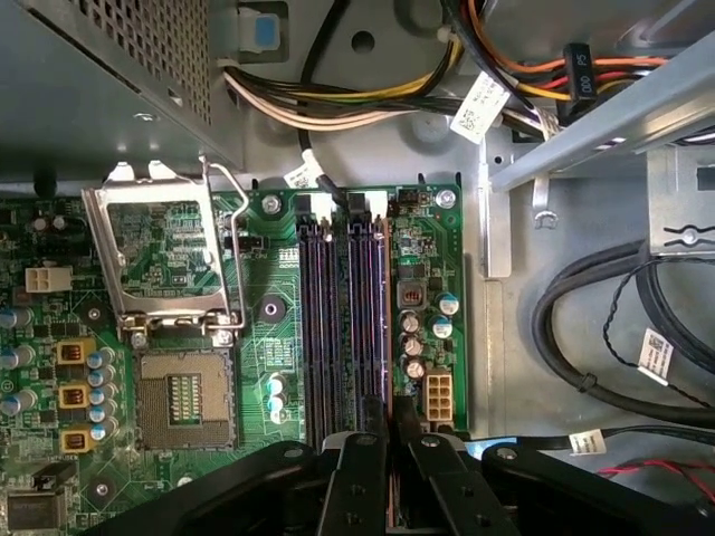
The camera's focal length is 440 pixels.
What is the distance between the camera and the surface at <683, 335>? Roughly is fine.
about 6 inches
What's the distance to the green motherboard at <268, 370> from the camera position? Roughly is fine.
about 7 inches
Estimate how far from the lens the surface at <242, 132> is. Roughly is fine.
about 8 inches
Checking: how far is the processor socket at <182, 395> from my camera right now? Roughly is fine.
about 7 inches
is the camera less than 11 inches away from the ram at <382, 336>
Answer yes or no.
yes
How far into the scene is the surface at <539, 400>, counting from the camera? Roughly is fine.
about 8 inches
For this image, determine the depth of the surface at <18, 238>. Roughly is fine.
about 7 inches
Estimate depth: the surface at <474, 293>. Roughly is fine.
about 8 inches
